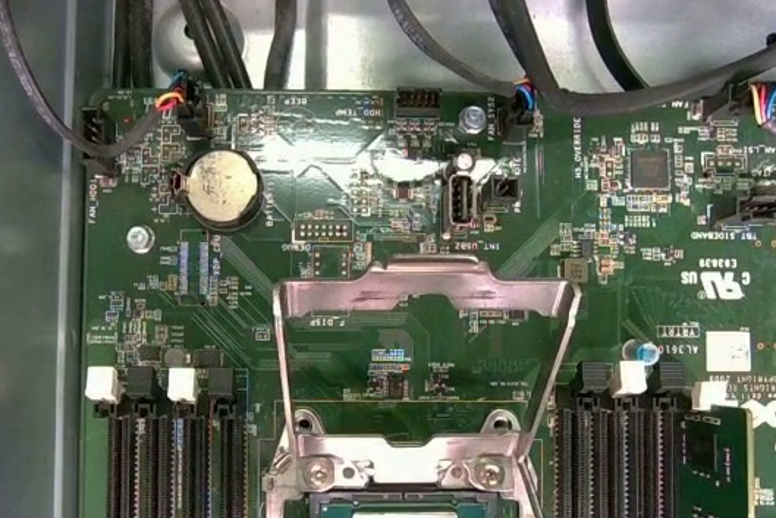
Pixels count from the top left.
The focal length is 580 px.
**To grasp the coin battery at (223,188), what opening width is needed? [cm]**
roughly 2.2 centimetres

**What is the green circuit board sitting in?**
The green circuit board is sitting in a grey metal case.

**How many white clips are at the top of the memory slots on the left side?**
There are two white clips on the left-hand memory slots.

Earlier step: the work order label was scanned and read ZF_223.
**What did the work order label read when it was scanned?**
The work order label read ZF_223.

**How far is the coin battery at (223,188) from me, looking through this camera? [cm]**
roughly 16.0 centimetres

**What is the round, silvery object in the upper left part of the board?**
It is a coin battery.

